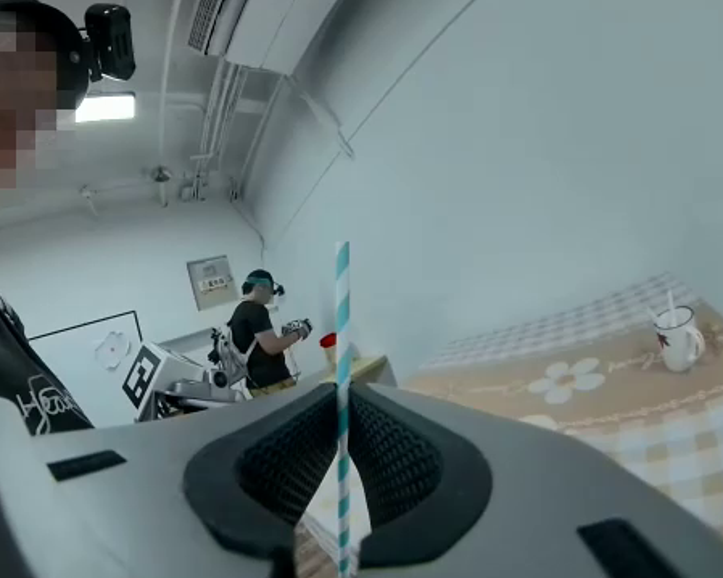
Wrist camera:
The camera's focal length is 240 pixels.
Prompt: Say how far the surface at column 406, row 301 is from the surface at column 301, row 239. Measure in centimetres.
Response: 111.9 centimetres.

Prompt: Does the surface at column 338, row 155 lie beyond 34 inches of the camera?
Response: Yes.

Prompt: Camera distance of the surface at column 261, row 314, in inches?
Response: 58.6 inches.

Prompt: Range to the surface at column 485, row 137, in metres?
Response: 0.859 metres.

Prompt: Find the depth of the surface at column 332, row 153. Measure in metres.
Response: 1.496 metres.

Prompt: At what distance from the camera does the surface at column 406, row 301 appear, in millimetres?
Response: 1436 millimetres.

